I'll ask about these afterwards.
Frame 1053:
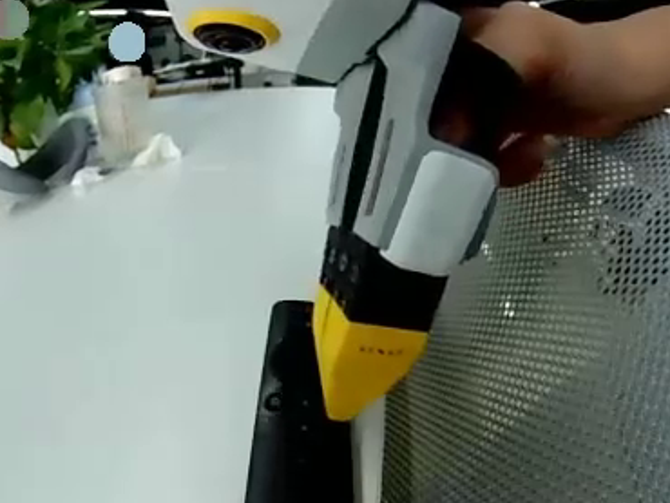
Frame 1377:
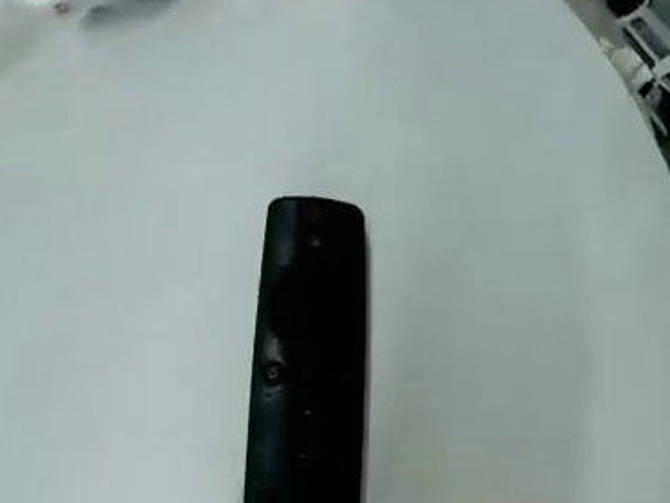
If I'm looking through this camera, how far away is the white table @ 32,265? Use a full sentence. The z-distance from the camera to the white table @ 32,265 is 13.7 cm.
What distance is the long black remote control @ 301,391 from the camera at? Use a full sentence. The camera is separated from the long black remote control @ 301,391 by 11.3 cm.
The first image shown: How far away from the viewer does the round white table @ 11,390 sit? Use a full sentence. The round white table @ 11,390 lies at roughly 14.2 cm from the camera.
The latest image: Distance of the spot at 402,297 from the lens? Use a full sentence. From the look of it, the spot at 402,297 is 14.5 cm from the camera.
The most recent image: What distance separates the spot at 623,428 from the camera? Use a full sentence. The estimated depth of the spot at 623,428 from the camera is 13.0 cm.
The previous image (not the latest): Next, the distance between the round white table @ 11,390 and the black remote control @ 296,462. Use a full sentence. The actual distance between the round white table @ 11,390 and the black remote control @ 296,462 is close to 16.5 cm.
